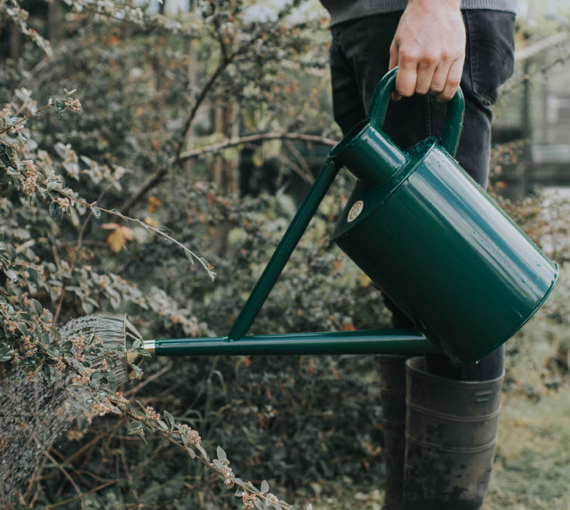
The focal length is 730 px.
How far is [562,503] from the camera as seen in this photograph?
191 centimetres

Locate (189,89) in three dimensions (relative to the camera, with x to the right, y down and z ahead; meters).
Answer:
(-0.30, -0.51, 2.23)

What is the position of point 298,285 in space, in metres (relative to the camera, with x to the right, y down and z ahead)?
(0.04, 0.09, 2.07)

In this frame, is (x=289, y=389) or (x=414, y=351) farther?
(x=289, y=389)

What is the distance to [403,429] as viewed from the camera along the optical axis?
5.13 feet

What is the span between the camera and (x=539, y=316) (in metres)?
2.63

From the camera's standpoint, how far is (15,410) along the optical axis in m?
1.28

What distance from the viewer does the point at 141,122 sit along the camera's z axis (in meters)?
2.60

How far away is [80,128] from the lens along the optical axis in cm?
241

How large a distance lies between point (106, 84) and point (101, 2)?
4.09ft

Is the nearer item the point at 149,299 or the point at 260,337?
the point at 260,337

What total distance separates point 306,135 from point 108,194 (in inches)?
28.7

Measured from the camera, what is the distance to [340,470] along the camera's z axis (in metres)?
2.09

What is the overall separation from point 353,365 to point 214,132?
3.87 feet

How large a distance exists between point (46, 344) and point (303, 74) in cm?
158

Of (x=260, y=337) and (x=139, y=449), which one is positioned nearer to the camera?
(x=260, y=337)

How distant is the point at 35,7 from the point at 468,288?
3.42m

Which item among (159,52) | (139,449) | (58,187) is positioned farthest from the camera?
(159,52)

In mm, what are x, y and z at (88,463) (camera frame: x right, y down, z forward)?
(-497, 525, 1842)

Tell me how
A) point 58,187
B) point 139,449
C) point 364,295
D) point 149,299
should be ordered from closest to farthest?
point 58,187
point 149,299
point 139,449
point 364,295

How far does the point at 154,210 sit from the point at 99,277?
2.42 feet

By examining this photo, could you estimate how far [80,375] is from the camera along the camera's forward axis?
1060 millimetres

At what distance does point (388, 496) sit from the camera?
1.56 meters
